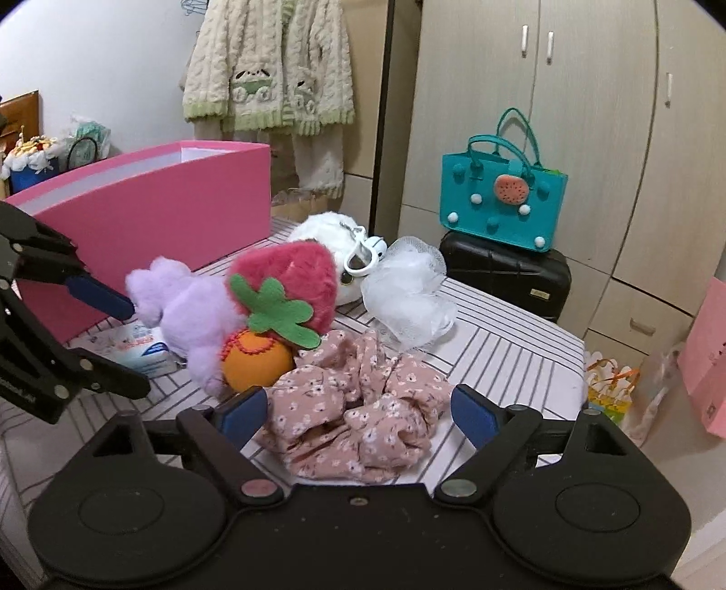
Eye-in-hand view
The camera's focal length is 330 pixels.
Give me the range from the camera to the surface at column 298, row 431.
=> 14.6 cm
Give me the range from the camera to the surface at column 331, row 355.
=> 17.8 cm
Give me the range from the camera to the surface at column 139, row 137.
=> 107.6 cm
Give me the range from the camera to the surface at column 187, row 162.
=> 25.0 cm
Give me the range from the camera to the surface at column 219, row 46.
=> 64.7 cm
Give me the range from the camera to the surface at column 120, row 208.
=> 21.2 cm
